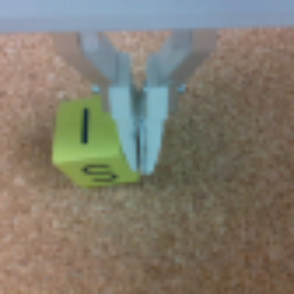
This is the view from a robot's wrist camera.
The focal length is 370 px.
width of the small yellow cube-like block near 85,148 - 1.1 inches
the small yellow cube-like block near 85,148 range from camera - 6.3 inches
